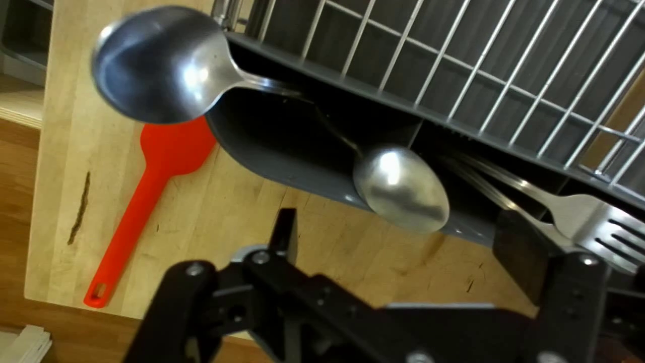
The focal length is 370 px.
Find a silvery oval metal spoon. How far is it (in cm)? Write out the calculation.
Pixel: (403, 188)
Edges: (361, 196), (394, 145)
Apparent size = sqrt((394 - 361)^2 + (196 - 145)^2) = 61 px
Actual size: about 3.0 cm
Distance = focal length * actual size / apparent size = 370 * 3.0 / 61 = 18.2 cm
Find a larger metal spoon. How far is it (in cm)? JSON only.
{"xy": [163, 66], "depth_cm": 12.0}
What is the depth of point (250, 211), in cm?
35.6
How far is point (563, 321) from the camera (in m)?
0.082
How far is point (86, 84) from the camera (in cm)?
29.1
